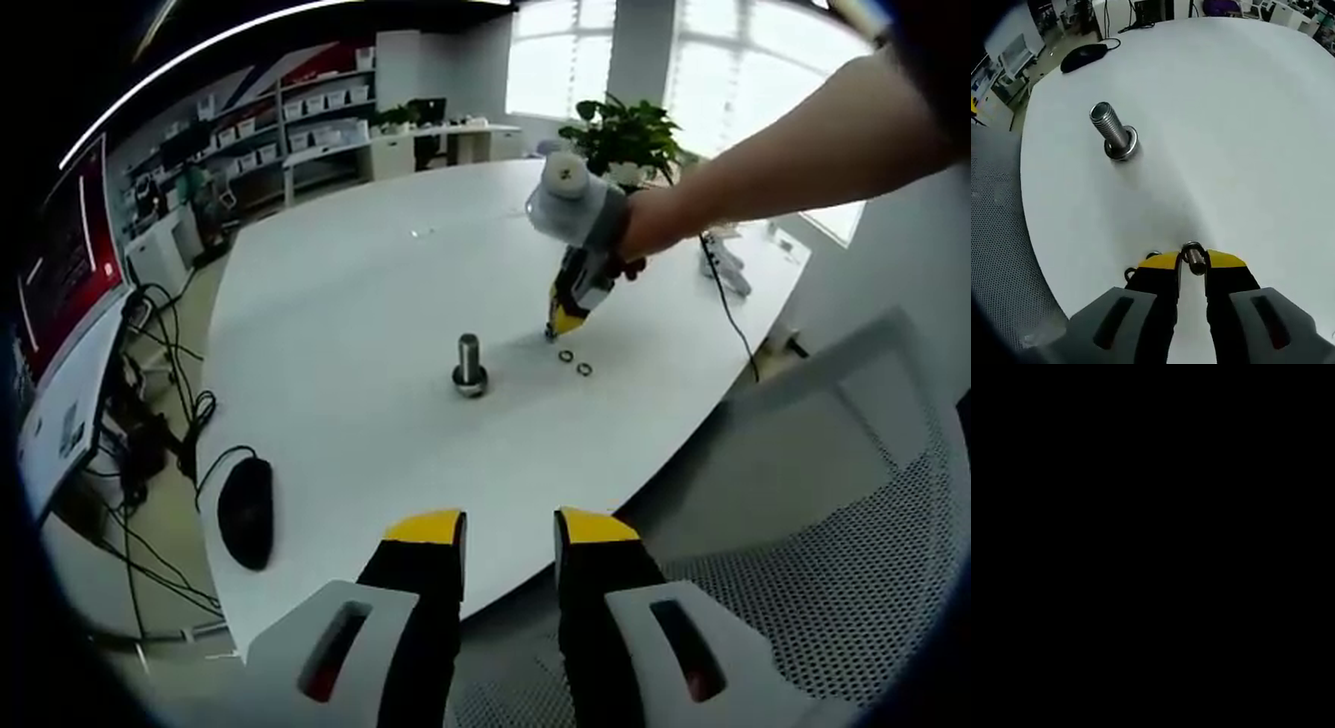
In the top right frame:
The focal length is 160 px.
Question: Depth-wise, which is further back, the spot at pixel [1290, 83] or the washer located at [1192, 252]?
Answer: The spot at pixel [1290, 83]

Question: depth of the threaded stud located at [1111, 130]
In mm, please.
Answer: Roughly 123 mm

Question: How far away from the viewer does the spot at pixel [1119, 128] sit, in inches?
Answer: Roughly 5.1 in

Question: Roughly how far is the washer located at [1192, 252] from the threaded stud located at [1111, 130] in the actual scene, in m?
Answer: Roughly 0.115 m

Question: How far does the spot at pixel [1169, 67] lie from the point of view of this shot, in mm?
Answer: Roughly 196 mm

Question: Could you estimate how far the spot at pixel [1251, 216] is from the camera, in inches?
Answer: Roughly 5.1 in

